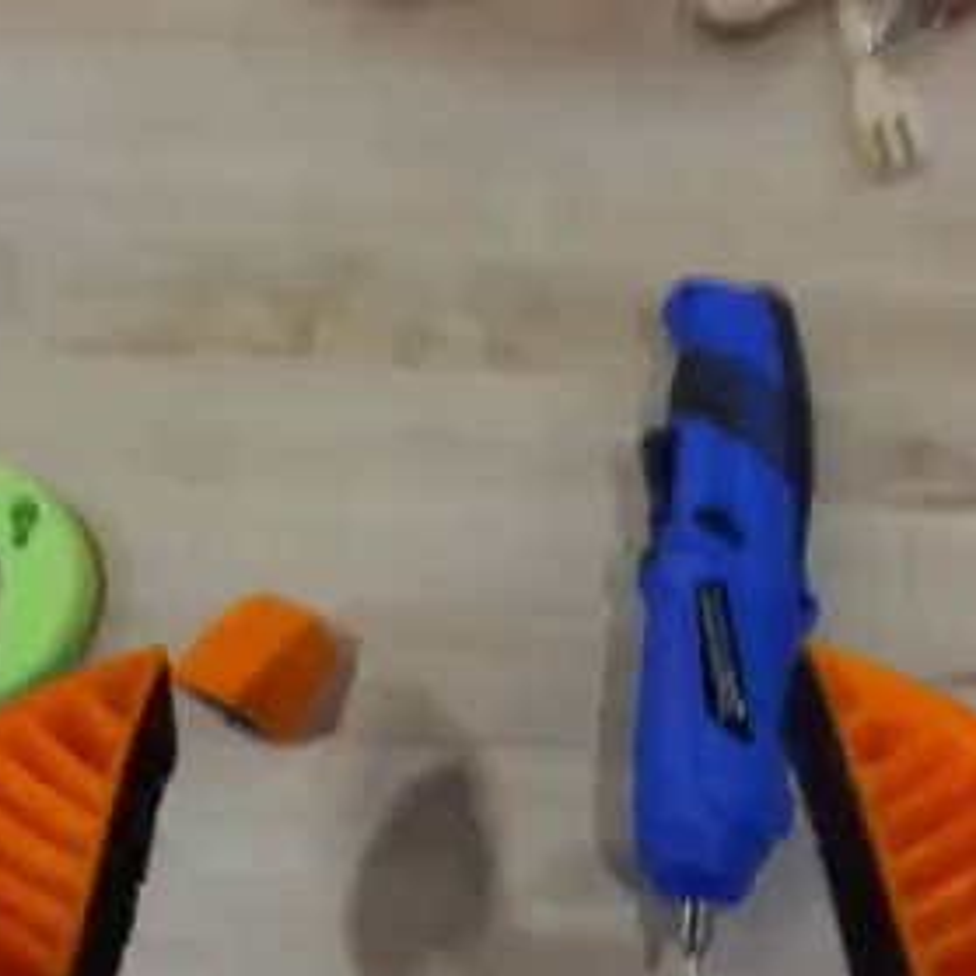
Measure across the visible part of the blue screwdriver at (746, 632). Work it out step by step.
Physical span ≈ 5.0 cm
Edges: (645, 629), (806, 635)
Apparent span = √((806 - 645)² + (635 - 629)²) = 161 px
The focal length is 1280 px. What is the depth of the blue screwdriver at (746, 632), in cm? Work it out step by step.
Distance = focal length · physical span / apparent span = 1280 · 5.0 / 161 = 39.8 cm
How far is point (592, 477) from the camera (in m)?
0.437
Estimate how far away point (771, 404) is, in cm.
40.3
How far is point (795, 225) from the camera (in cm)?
45.9
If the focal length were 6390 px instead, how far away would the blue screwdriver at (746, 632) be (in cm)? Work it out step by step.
Distance = focal length · physical span / apparent span = 6390 · 5.0 / 161 = 198.4 cm
